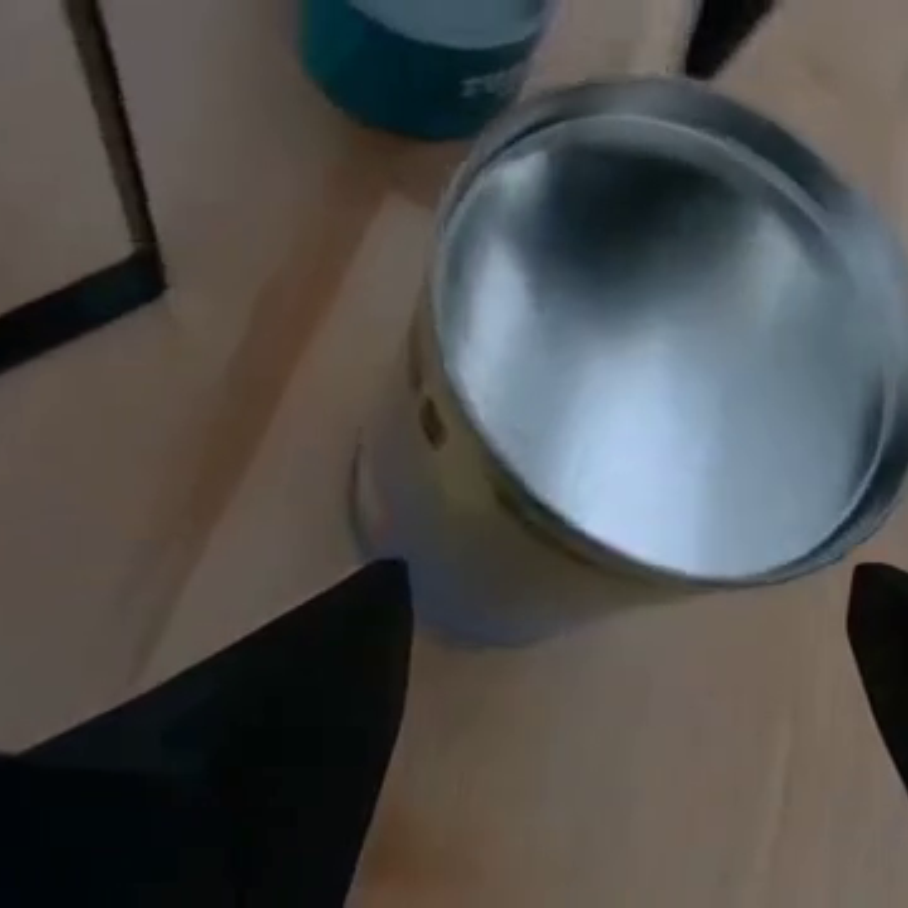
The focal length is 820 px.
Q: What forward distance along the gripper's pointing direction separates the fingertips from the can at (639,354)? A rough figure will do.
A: Close to 1 cm.
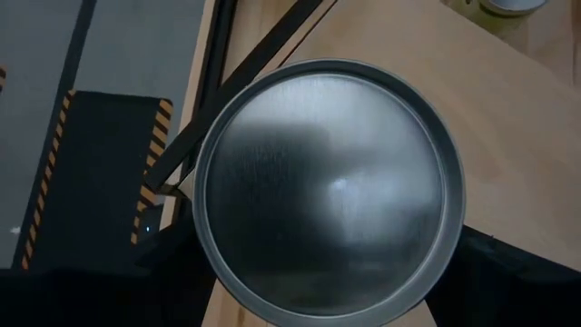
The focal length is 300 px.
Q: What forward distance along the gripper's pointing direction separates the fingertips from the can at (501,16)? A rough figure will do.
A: Close to 17 cm.
